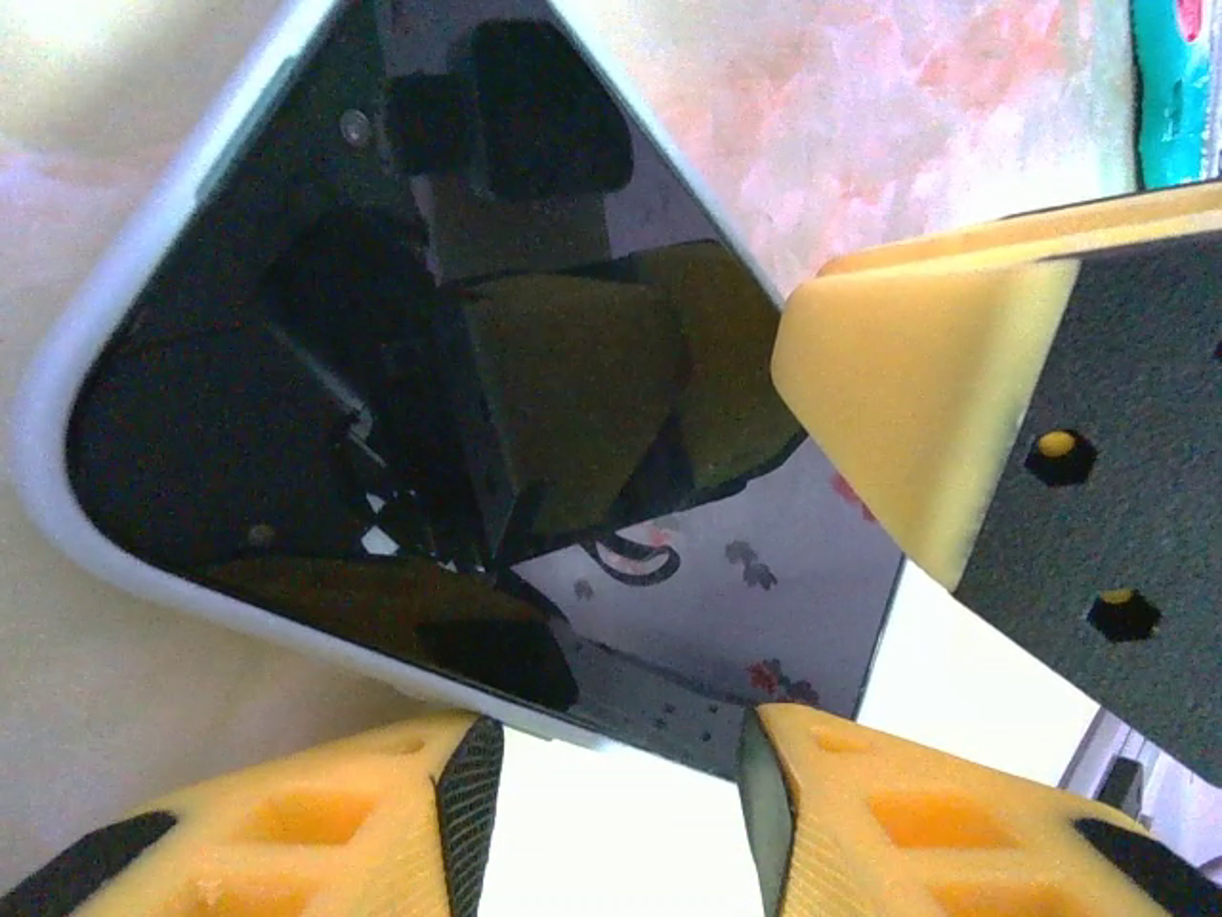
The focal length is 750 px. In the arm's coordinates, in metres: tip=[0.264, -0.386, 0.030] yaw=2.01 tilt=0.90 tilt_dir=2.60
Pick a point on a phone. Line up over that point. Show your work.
Phone: at (409, 402)
Going straight down, the gripper lands at: (581, 678)
Offset right in the image ≈ -0.026 m
Offset up in the image ≈ 0.036 m
Image right, in the arm's axes = (cos(yaw), sin(yaw)) = (cos(2.01), sin(2.01)) = (-0.425, 0.905)
Image up, in the arm's axes = (-sin(yaw), cos(yaw)) = (-0.905, -0.425)
Move = offset right × image right + offset up × image up = -0.026 × (-0.425, 0.905) + 0.036 × (-0.905, -0.425) = (-0.022, -0.039) m
New position = tip + move = (0.264, -0.386) + (-0.022, -0.039) = (0.242, -0.425) m
Distance to move = √((-0.022)² + (-0.039)²) = 0.045 m
Lined up already (within 0.02 m)? 0.045 ≥ 0.02, so no
